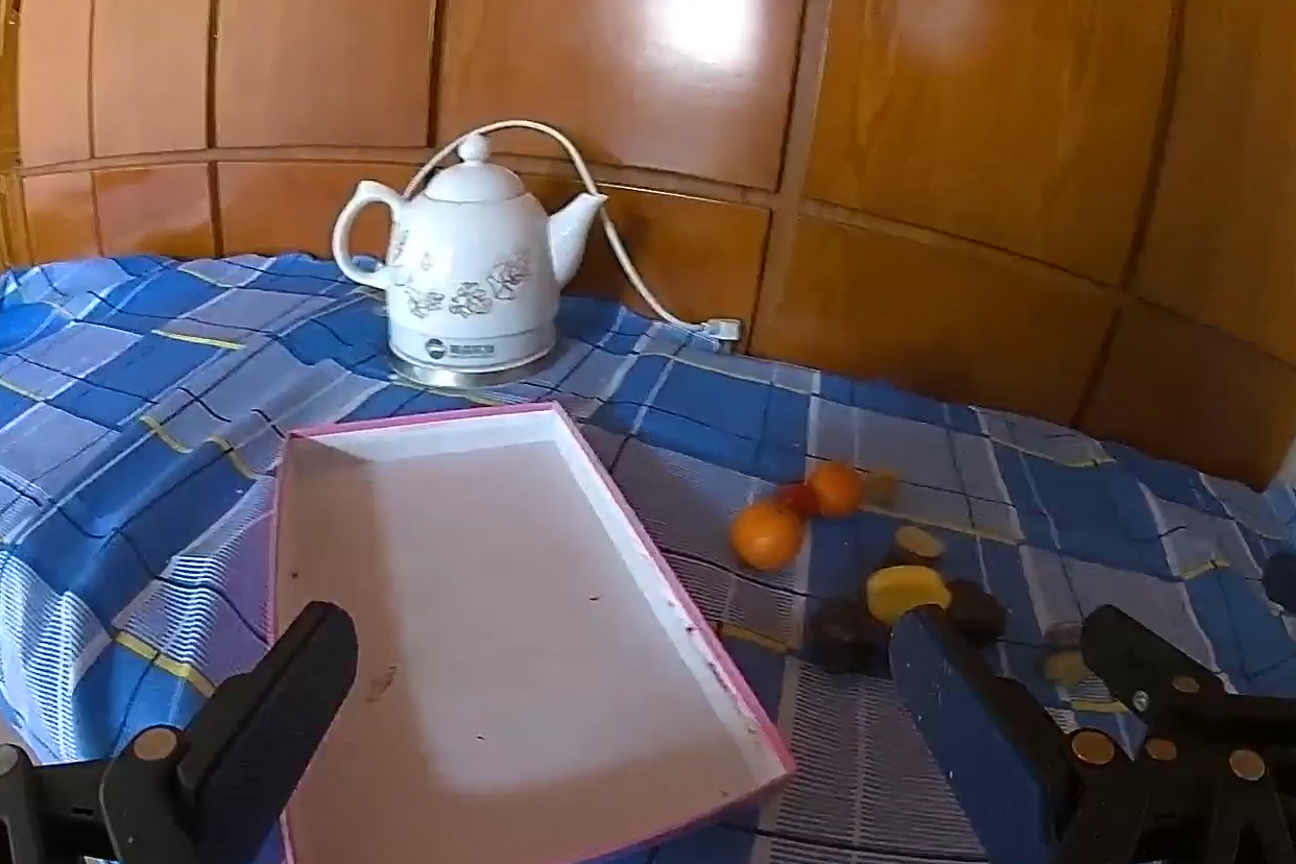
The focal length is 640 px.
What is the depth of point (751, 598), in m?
0.340
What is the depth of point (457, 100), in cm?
61.7
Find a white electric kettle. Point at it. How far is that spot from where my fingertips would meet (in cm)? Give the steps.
Where the fingertips would meet: at (621, 584), depth: about 13.1 cm
White electric kettle: at (479, 262), depth: about 47.4 cm
Forward = object depth - fingertip depth = 47.4 - 13.1 = 34.3 cm
Right of the fingertips: about -10.9 cm
Down from the fingertips: about -15.4 cm
Straight-line distance = sqrt(forward^2 + right^2 + down^2) = sqrt(34.3^2 + (-10.9)^2 + (-15.4)^2) = 39.1 cm
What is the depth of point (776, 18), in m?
0.502
